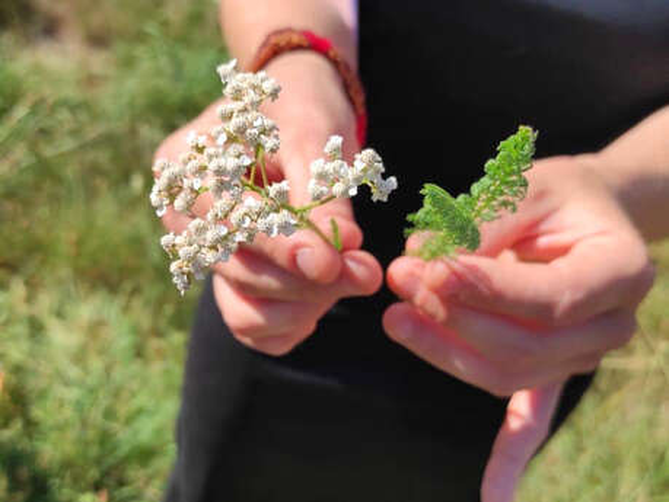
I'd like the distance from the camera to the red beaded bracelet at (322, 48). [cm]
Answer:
Around 45.0 centimetres.
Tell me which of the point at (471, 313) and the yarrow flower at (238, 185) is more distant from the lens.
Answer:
My answer is the point at (471, 313).
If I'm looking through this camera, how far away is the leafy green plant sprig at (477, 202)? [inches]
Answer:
13.9 inches.
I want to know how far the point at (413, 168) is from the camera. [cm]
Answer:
About 50.1 centimetres.
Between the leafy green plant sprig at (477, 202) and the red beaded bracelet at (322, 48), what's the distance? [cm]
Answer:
approx 12.8 centimetres
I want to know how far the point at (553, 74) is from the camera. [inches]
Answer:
It's 18.7 inches away.
